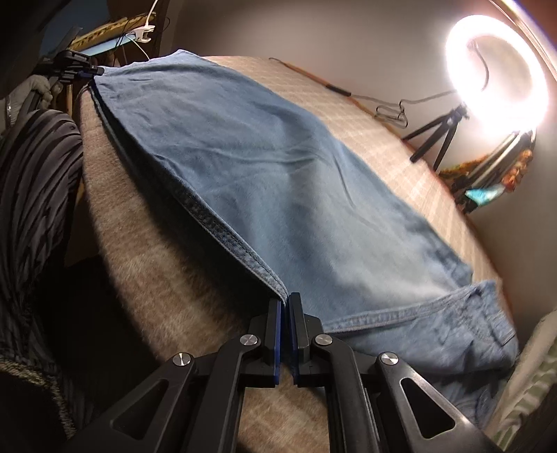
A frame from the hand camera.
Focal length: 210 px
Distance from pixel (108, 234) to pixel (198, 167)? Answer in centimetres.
about 9.1 cm
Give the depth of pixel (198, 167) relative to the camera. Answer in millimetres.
about 163 mm
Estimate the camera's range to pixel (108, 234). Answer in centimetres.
about 11.8 cm
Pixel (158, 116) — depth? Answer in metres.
about 0.179 m
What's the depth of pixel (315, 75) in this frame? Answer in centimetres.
about 50.4 cm
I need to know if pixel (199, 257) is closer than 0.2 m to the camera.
yes
